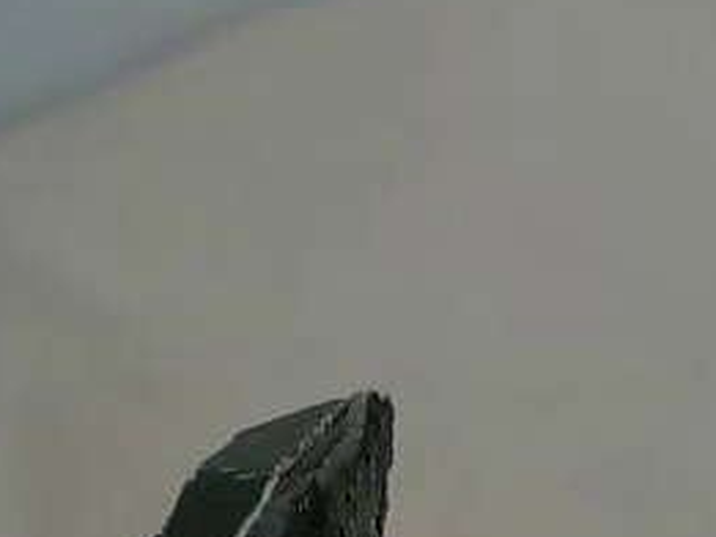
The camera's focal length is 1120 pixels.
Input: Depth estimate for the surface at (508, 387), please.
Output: 0.388 m
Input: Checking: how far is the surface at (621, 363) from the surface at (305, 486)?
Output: 0.309 m
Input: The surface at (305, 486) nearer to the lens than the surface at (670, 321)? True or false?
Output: True
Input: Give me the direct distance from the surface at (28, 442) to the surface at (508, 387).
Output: 0.208 m
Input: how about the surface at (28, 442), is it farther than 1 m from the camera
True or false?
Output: False
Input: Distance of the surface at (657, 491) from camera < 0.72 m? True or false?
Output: True
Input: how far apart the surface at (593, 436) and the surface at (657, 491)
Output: 0.034 m
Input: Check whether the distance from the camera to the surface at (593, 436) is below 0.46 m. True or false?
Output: True
